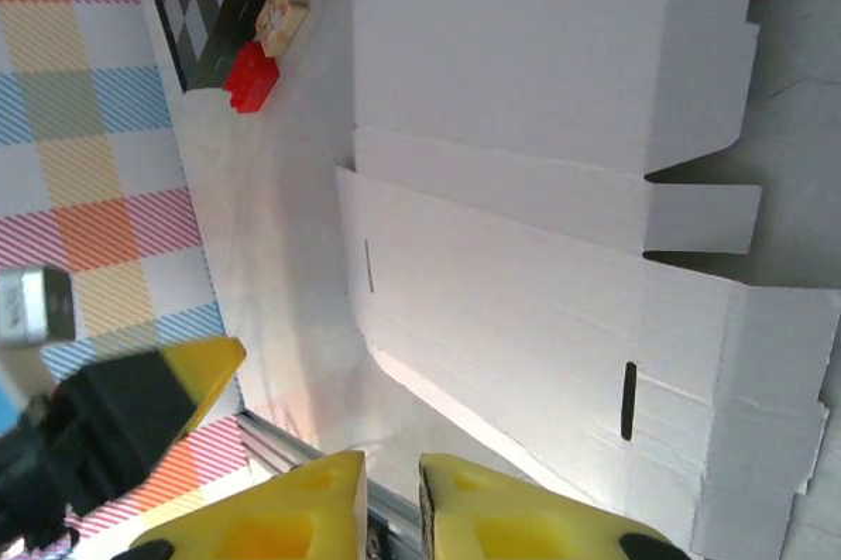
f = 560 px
Sliding the little red block at (253, 78) straight sideways out of the frame, which way is the shorter trip, left or right?
Left

To push the little red block at (253, 78) off the farther of the photo's left and right edges, which side of it do I poke, right or left?
Left

